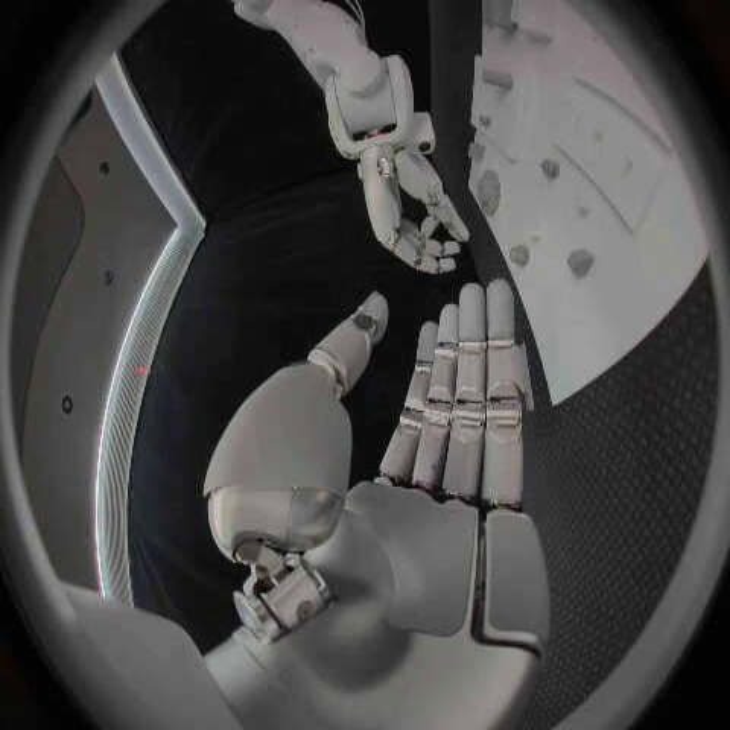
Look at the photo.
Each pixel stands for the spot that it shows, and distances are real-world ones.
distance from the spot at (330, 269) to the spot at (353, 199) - 46.0 centimetres
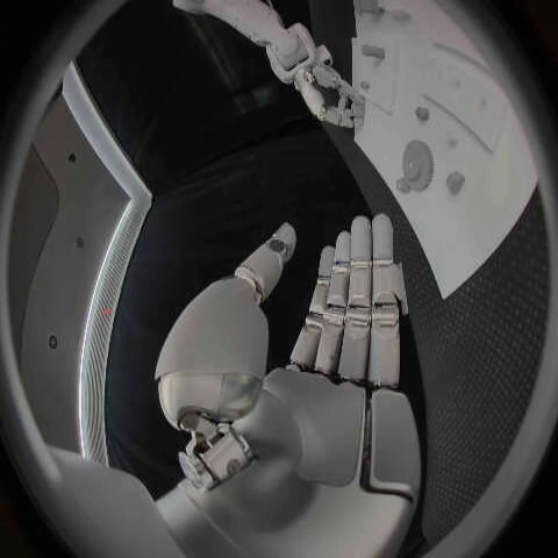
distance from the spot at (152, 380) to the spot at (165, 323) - 26.1 centimetres
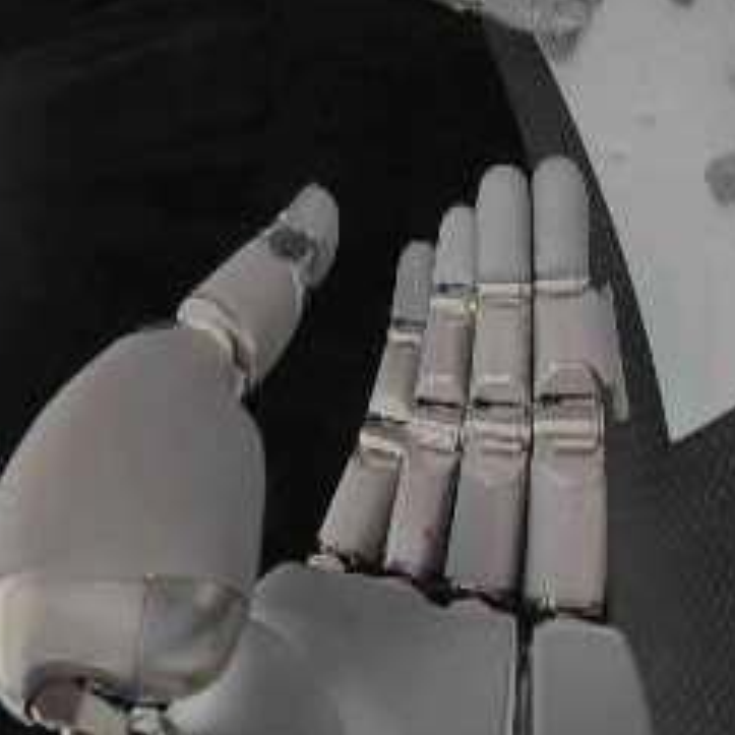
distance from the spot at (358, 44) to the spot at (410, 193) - 41.6 centimetres
